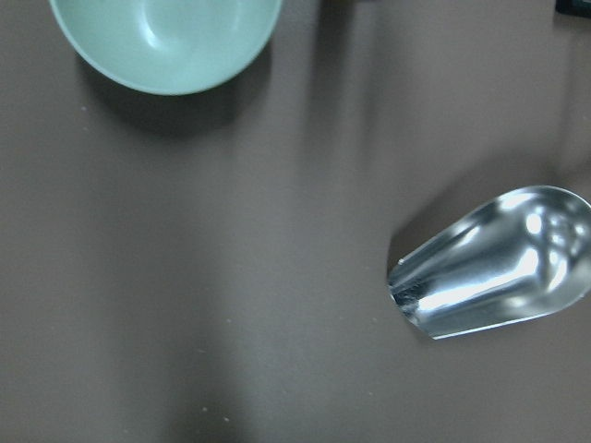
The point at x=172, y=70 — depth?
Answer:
28.7 cm
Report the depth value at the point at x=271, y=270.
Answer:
32.8 cm
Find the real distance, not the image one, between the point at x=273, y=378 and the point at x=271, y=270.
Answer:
8.8 cm
